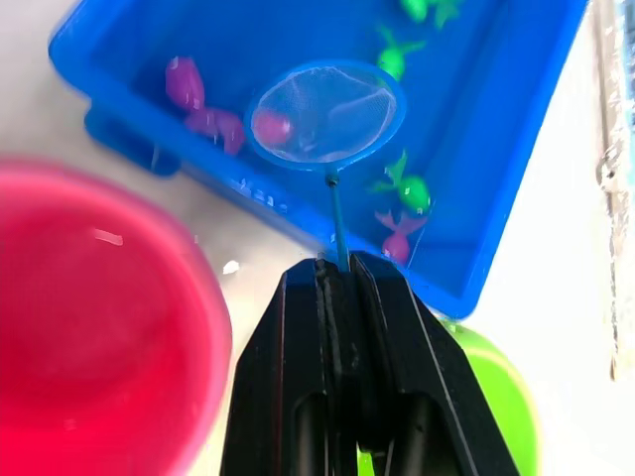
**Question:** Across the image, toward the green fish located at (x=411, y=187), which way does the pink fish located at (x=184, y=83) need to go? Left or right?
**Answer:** right

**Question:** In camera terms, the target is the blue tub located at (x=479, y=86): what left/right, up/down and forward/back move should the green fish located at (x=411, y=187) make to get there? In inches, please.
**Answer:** right 2.1, then up 2.9, then forward 0.9

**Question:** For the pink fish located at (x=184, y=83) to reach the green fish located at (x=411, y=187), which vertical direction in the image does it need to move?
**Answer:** down

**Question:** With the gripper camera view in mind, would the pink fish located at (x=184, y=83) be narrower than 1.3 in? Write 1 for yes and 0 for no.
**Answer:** 1

